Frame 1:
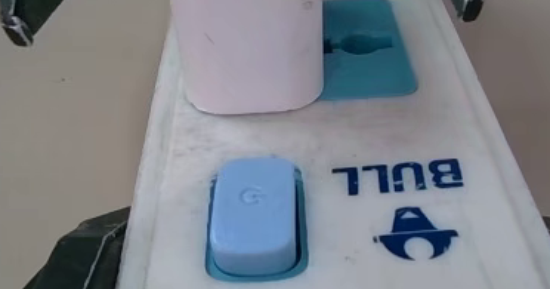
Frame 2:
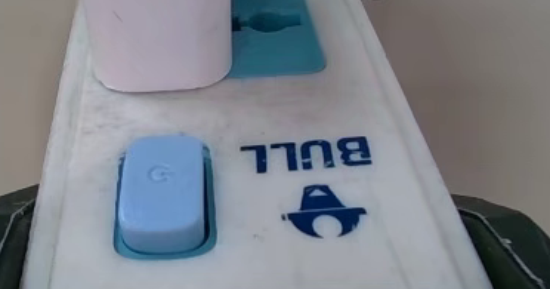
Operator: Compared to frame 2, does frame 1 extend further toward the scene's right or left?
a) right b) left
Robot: b)
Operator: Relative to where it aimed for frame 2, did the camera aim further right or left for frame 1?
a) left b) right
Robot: a)
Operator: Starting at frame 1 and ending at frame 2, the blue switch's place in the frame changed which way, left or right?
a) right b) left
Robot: b)
